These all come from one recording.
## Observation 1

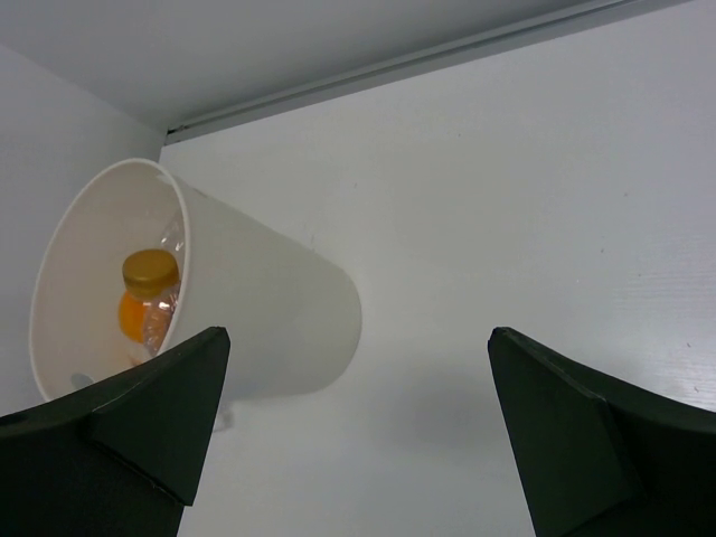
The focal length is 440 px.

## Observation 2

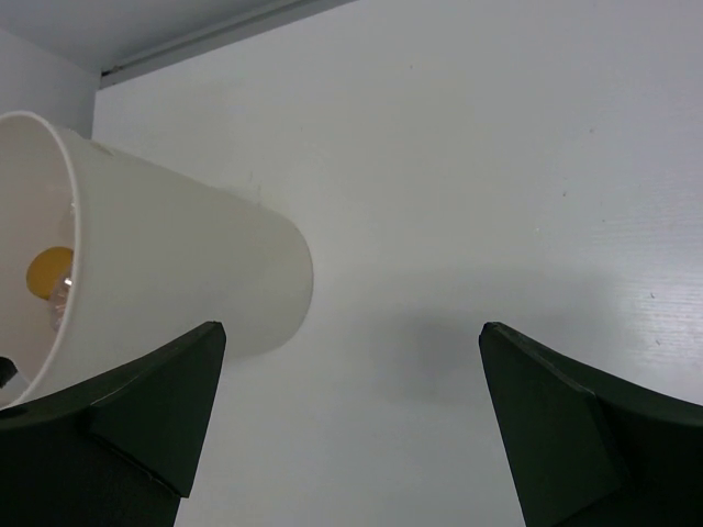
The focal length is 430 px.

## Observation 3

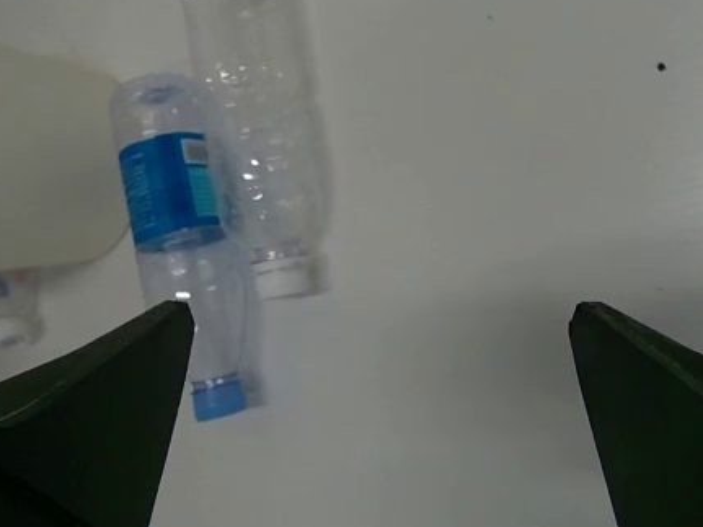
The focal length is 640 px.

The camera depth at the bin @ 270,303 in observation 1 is 0.34 m.
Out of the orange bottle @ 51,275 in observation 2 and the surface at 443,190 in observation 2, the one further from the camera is the surface at 443,190 in observation 2.
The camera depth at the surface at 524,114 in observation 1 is 0.44 m.
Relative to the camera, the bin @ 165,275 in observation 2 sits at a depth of 0.28 m.
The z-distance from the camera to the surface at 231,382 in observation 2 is 0.49 m.
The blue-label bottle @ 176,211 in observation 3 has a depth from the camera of 0.40 m.
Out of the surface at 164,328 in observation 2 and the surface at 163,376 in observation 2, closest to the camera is the surface at 163,376 in observation 2.
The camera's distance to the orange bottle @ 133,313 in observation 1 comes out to 0.35 m.
